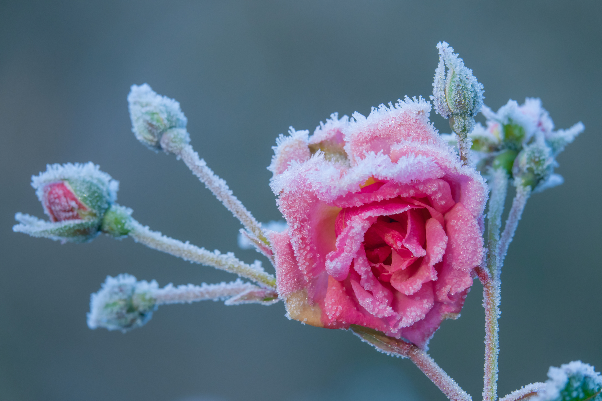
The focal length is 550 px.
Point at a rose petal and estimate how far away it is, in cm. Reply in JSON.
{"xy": [463, 239], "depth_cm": 8.4}
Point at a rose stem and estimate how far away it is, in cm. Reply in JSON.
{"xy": [200, 255], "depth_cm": 11.1}
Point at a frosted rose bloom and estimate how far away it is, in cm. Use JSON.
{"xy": [377, 223], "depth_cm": 9.0}
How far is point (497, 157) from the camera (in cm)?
12.8
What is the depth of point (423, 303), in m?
0.088
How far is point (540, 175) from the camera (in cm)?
12.1
